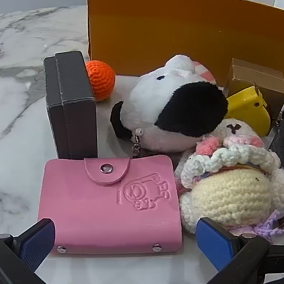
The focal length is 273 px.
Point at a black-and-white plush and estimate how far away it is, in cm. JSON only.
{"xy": [172, 108], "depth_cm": 18.4}
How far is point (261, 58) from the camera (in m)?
0.269
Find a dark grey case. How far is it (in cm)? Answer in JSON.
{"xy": [71, 103], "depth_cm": 17.7}
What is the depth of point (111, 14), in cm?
25.8
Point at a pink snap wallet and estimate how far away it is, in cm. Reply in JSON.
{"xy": [110, 206], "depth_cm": 18.6}
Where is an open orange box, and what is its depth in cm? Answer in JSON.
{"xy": [199, 35], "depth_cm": 26.2}
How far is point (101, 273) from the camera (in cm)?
17.6
